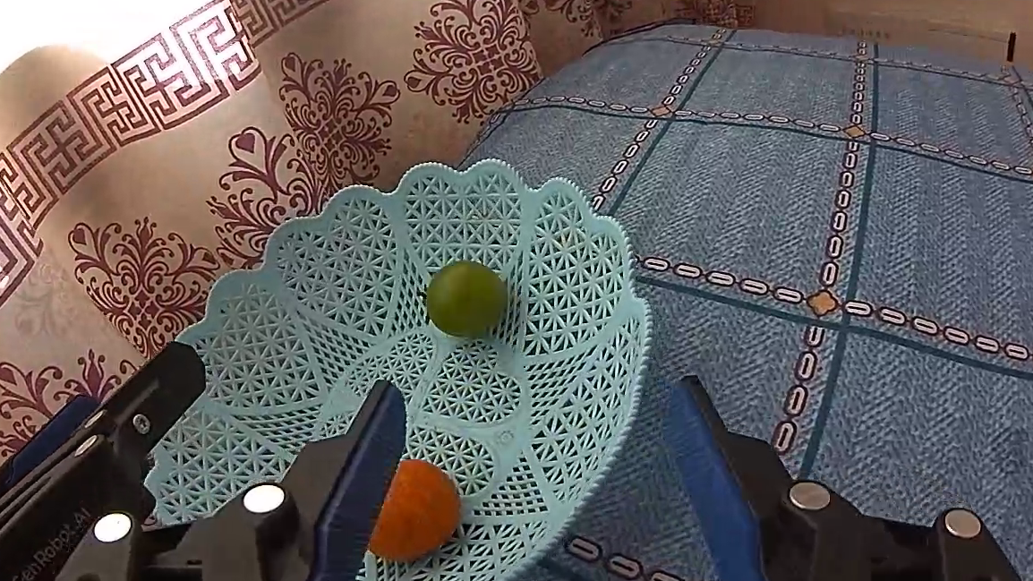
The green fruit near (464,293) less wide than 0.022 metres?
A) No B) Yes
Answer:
A
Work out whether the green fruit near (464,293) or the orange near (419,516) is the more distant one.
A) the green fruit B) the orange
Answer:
A
